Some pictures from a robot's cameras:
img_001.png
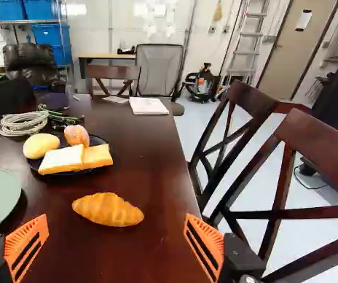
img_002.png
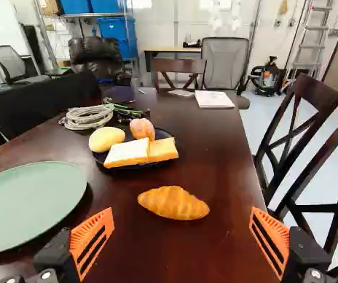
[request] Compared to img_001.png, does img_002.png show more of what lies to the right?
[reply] no
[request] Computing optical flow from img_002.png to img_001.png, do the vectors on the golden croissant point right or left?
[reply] left
